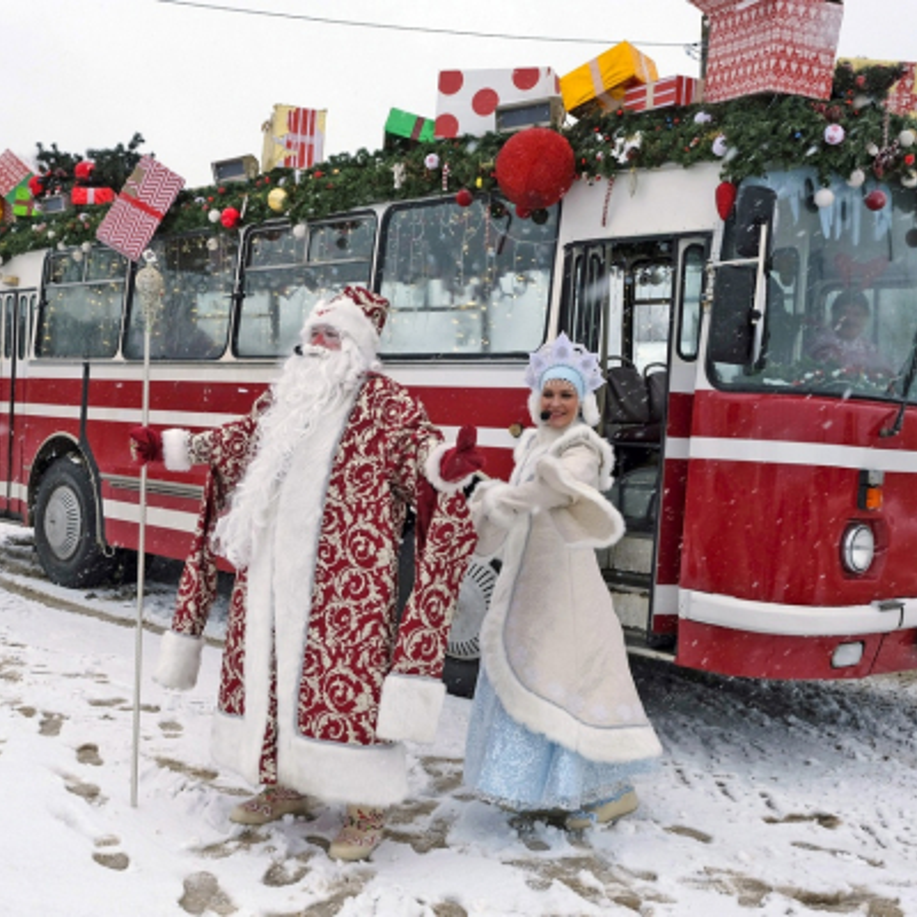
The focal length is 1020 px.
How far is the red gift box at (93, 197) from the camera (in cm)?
832.0
